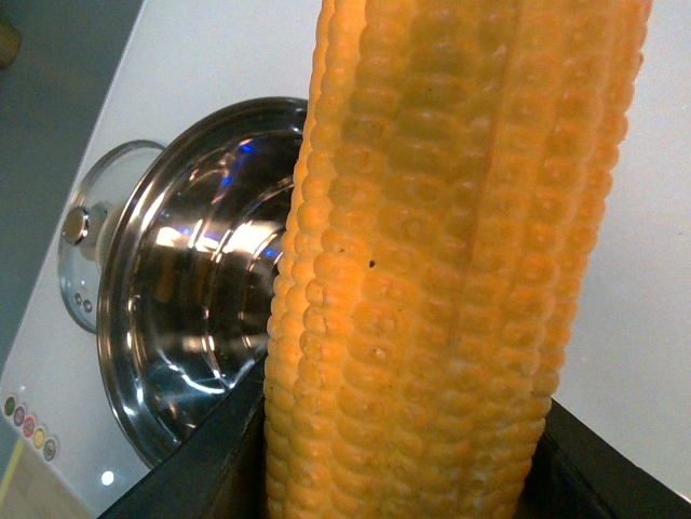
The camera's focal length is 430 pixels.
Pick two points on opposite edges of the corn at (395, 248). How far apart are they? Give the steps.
Actual span ≈ 4.6 cm
Endpoints: (287, 231), (582, 279)
Span in the image = √((582 − 287)² + (279 − 231)²) = 299 px
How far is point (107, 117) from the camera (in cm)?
57.8
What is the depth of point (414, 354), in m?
0.061
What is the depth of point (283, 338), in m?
0.068
